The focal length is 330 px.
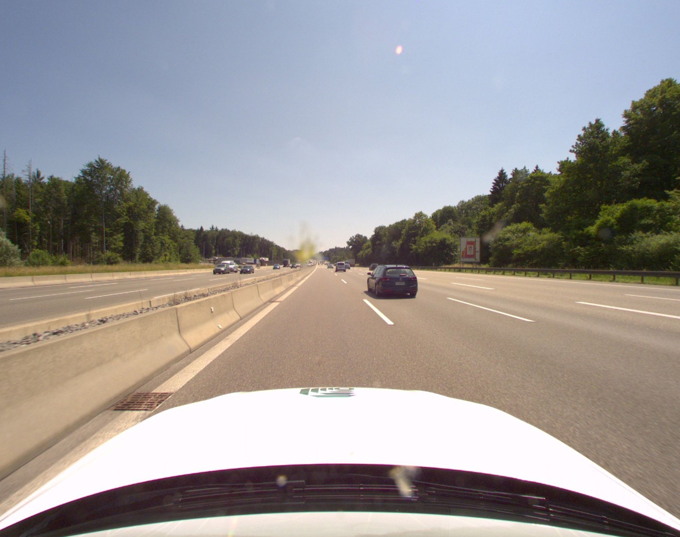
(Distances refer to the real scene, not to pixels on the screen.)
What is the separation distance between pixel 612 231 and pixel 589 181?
32.7 feet

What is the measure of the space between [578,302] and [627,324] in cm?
458

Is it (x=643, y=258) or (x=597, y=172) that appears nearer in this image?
(x=643, y=258)

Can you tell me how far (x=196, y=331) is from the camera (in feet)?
20.8

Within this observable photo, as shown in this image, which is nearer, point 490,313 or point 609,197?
point 490,313

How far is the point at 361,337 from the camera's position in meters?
6.99

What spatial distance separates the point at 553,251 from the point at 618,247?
345 inches

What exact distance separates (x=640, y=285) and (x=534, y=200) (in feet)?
139

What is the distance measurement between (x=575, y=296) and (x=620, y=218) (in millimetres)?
22262

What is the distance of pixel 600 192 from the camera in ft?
126

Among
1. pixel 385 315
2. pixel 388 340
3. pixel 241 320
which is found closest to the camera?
pixel 388 340

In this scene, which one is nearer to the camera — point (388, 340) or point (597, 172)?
point (388, 340)

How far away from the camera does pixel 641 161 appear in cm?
3613

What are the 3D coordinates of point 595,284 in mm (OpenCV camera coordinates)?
(14687, 929, 20283)

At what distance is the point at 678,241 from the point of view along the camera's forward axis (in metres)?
24.5

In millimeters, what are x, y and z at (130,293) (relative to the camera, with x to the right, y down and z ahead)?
(-12486, 1454, 19174)

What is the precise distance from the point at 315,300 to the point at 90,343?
11.0 m

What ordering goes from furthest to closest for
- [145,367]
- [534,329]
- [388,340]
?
[534,329] → [388,340] → [145,367]

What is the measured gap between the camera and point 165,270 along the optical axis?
187ft

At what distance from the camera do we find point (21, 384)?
2.69 metres

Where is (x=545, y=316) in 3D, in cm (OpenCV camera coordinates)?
(547, 128, 933)

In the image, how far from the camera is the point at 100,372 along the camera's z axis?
3619mm

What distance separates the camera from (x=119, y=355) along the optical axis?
400cm
